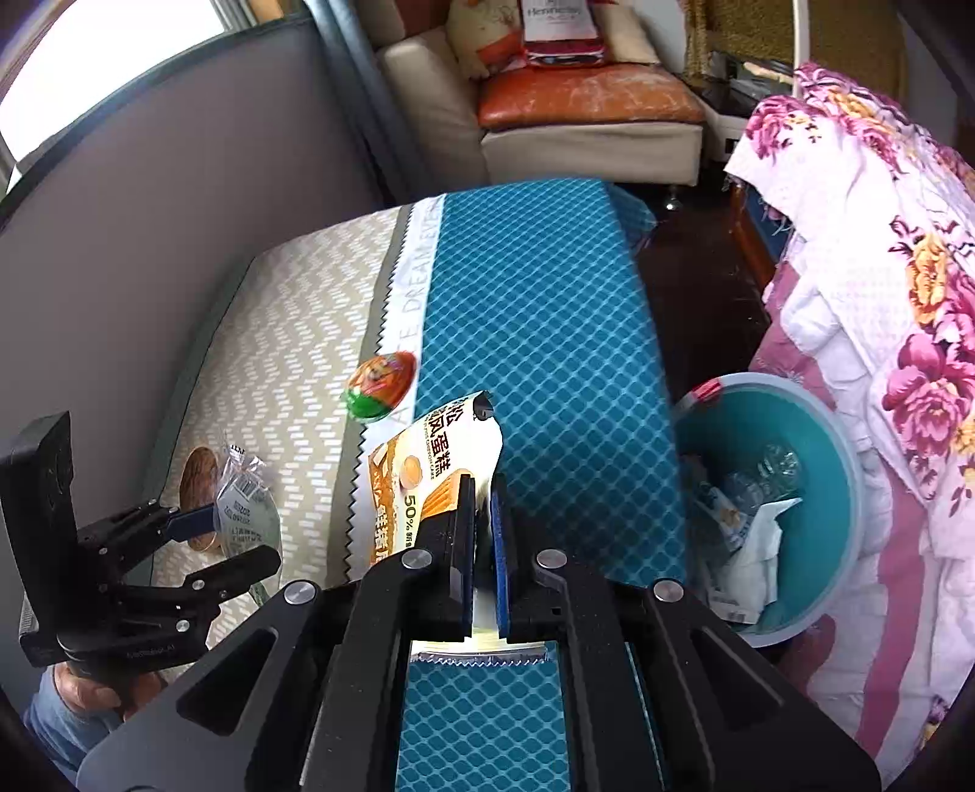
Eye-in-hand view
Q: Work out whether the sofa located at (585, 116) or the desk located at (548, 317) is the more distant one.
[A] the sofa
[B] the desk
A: [A]
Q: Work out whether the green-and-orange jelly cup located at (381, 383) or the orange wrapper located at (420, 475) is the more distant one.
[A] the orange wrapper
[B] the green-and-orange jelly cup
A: [B]
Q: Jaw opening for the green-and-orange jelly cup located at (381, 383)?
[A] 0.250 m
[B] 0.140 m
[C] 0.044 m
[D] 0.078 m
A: [C]
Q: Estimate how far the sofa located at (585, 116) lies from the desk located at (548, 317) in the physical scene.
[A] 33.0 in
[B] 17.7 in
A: [A]
